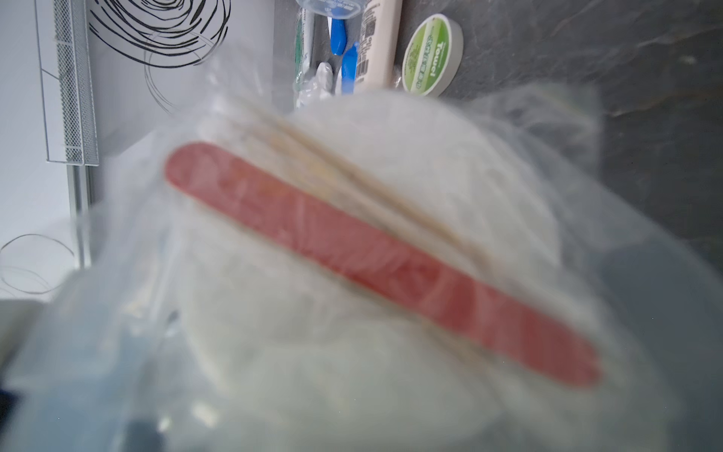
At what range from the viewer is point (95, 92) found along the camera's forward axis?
1.785ft

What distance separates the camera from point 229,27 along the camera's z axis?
2.098 ft

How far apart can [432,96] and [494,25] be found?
4.5 cm

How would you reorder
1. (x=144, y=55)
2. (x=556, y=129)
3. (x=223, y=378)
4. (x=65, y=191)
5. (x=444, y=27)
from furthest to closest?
(x=144, y=55) > (x=65, y=191) > (x=444, y=27) > (x=556, y=129) > (x=223, y=378)

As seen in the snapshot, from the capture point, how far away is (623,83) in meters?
0.094

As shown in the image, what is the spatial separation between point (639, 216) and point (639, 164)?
0.057 ft

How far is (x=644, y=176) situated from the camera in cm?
8.9

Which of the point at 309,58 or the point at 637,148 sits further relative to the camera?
the point at 309,58

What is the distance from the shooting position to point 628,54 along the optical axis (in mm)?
92

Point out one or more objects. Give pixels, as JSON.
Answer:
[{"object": "red file", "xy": [371, 254]}]

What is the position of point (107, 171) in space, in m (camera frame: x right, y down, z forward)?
(-0.560, -0.113, 0.573)

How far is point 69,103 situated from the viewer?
50.3cm

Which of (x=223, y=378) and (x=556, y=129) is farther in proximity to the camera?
(x=556, y=129)

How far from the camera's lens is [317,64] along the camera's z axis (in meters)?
0.351

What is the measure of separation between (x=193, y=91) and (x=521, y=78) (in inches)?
29.03

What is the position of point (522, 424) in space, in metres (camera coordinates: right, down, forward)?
(0.044, 0.049, 0.066)

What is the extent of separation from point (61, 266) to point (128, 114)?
34.6 centimetres

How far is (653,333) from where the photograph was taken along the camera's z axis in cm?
8.7
